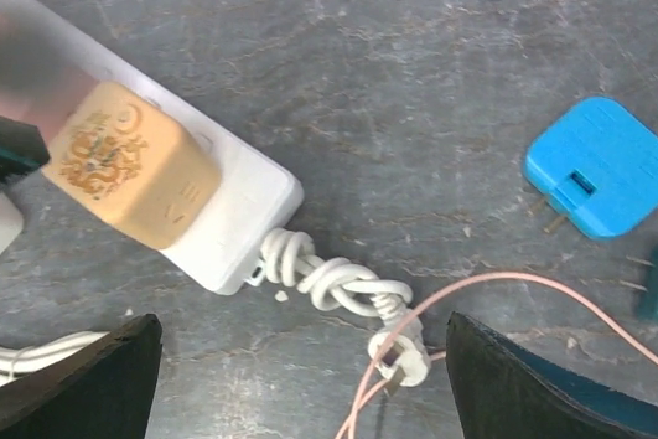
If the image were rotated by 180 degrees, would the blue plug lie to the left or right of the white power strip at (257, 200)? Left
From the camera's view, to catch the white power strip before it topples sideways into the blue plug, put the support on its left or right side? Right
